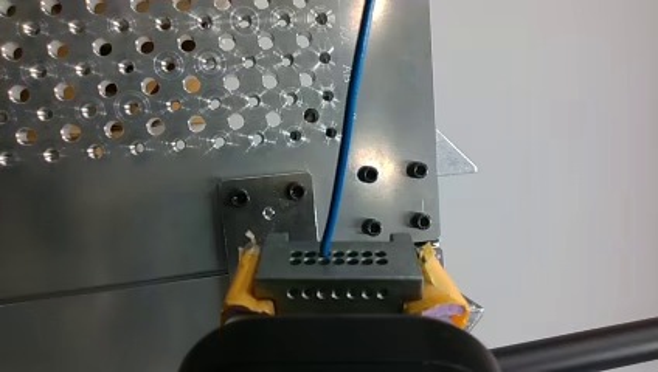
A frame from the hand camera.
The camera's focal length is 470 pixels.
Q: Along the viewing direction, how far away is the surface at (562, 16) in cm? Leave out the unit.
A: 31.7
Q: The surface at (561, 234) is how far from the camera in cm? Leave out the unit.
A: 33.7
Q: The surface at (641, 96) is it farther from camera than the surface at (356, 217)? Write 1 for yes and 0 for no.
A: 1
Q: The surface at (587, 106) closer than the surface at (373, 148)? Write 1 for yes and 0 for no.
A: 0
Q: How far is the surface at (373, 148) away from the surface at (561, 234) in cm? Leave out the unit.
A: 16.8
